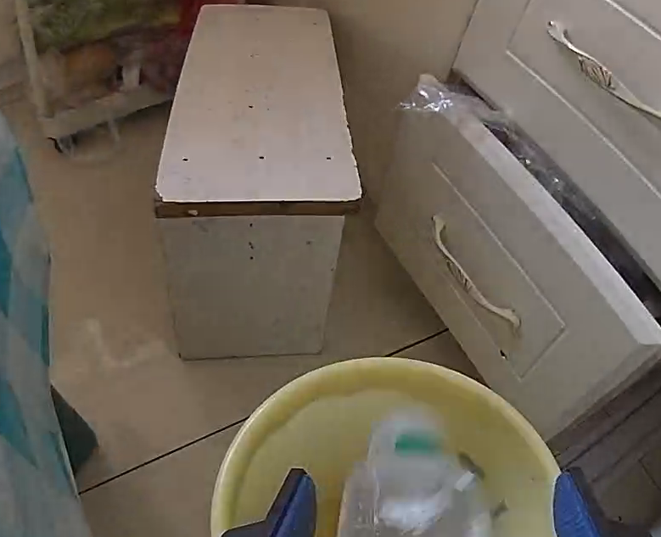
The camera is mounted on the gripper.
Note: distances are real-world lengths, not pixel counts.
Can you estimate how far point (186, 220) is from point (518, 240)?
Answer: Around 279 millimeters.
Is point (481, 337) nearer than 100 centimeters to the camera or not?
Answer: yes
